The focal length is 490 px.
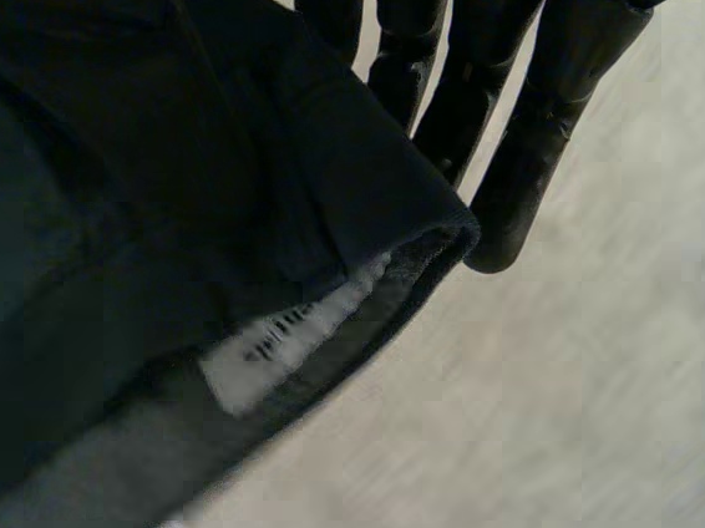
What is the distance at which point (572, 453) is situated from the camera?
1.822ft

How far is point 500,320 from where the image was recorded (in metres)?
0.584

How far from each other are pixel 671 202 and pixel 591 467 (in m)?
0.320

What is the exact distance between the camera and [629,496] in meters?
0.543

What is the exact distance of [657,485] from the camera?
54.1cm

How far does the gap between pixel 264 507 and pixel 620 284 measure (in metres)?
0.494

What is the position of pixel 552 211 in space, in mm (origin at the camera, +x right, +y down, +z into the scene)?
(240, -64, 596)

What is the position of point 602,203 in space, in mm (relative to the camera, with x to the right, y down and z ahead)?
(298, -72, 590)

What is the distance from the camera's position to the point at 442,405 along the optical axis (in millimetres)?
578

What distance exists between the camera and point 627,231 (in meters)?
0.583

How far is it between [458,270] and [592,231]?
16.3 cm

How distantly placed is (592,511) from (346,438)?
280 mm

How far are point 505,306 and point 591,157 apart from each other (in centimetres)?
21.1

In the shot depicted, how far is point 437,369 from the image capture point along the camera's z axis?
1.917 feet

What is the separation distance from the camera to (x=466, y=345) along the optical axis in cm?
58.4

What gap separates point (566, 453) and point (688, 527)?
138 millimetres

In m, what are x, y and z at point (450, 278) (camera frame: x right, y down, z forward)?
(0.117, 0.017, 0.594)

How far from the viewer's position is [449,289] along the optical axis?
1.951 ft
